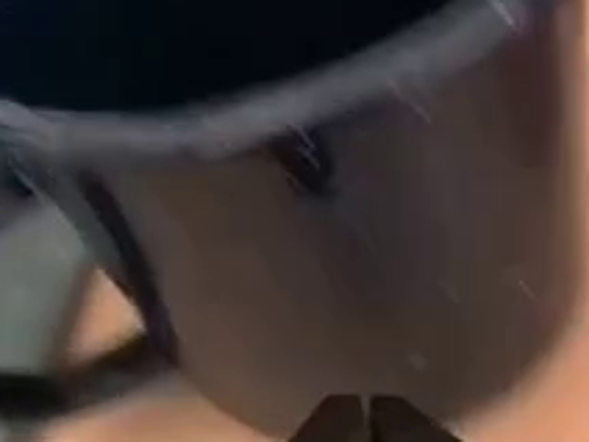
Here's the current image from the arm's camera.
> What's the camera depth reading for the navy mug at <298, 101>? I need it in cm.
9.8 cm
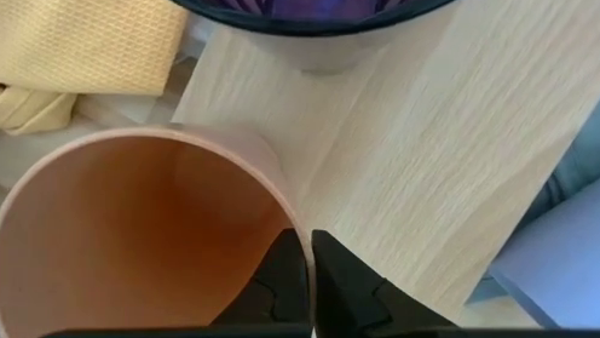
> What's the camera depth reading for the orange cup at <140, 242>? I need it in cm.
14.9 cm
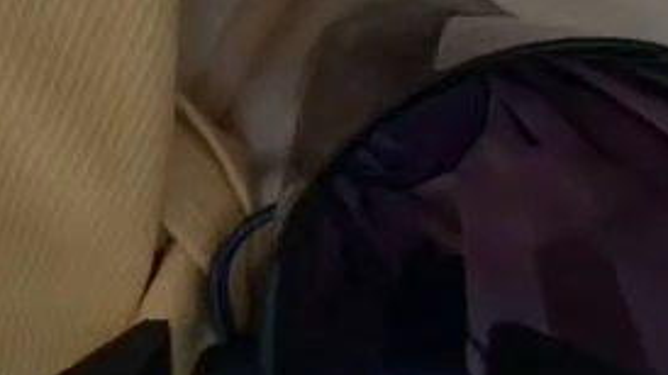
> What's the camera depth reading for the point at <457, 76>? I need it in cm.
10.7 cm
